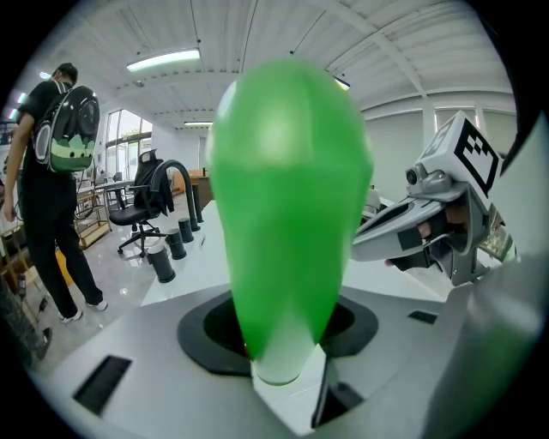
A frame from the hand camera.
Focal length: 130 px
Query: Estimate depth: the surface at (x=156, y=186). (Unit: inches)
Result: Close to 10.8 inches.
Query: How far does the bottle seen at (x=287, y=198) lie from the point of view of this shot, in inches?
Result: I'd say 1.7 inches.
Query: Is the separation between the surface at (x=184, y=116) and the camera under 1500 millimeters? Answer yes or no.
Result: No
